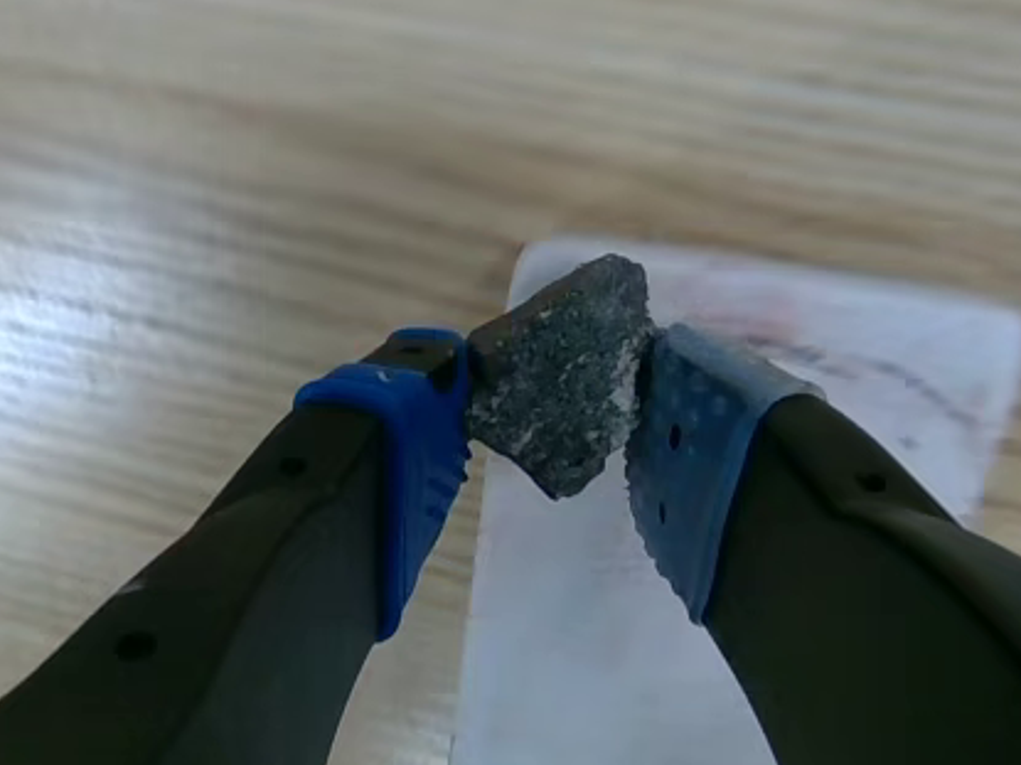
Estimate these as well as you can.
[request] Along the horizontal axis of the image, is the mineral left or right of the streak plate at (852, 389)?
[reply] left
[request] which way does the streak plate at (852, 389) need to move to get to the white plate at (594, 660)? left or right?
[reply] left
[request] If the white plate at (594, 660) is your reference, is the streak plate at (852, 389) up or down in this image?
[reply] up
[request] Is the width of the mineral larger than 1 centimetre?
[reply] yep
[request] Direction in the image for moving the mineral to the white plate at (594, 660)? Answer up or down.
[reply] down
